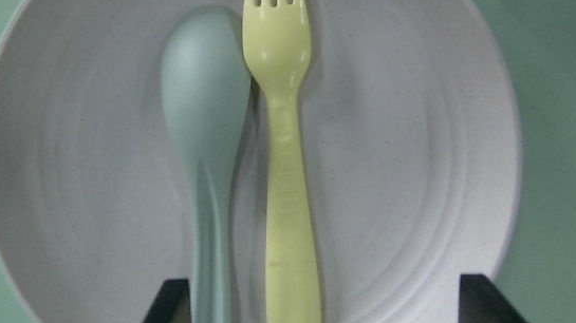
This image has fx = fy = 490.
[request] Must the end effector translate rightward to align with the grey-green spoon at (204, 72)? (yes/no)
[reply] No.
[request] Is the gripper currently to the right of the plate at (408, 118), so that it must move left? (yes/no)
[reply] No.
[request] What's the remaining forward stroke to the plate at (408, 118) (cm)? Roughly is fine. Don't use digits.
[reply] Five centimetres.
